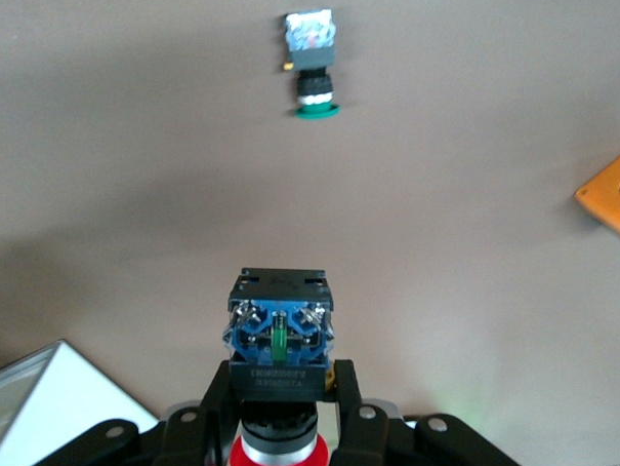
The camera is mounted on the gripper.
Prompt: What is the distance between the camera and the spot at x=568, y=358? Report lengths in centimetres. Answer in a sentence.
Response: In this image, the depth of the spot at x=568, y=358 is roughly 55.3cm.

Prompt: Which is nearest the camera out of the red button at x=278, y=342 and the green switch at x=311, y=65? Answer in a sentence.
Response: Measured from the camera, the closer of the red button at x=278, y=342 and the green switch at x=311, y=65 is the red button.

Prompt: I'm trying to tell which is farther from the camera, the spot at x=132, y=131 or the spot at x=66, y=305. Answer in a sentence.
Response: Between the spot at x=66, y=305 and the spot at x=132, y=131, the one that lies farther from the camera is the spot at x=66, y=305.

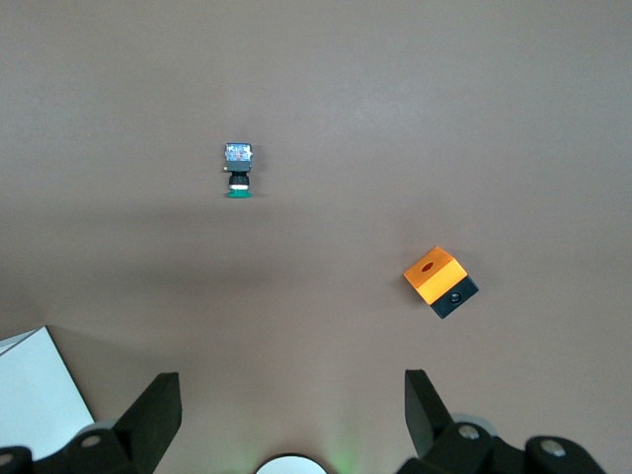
Prompt: What is the distance between the camera and the orange block at x=439, y=279? Report lengths in centimetres. Answer in a sentence.
Response: In this image, the depth of the orange block at x=439, y=279 is roughly 54.8cm.

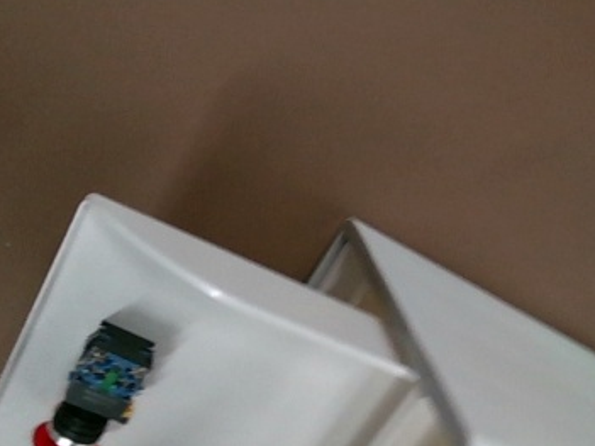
Prompt: What is the distance between the camera and the spot at x=72, y=73? Report lengths in centimetres. Answer in a sentence.
Response: In this image, the depth of the spot at x=72, y=73 is roughly 47.2cm.

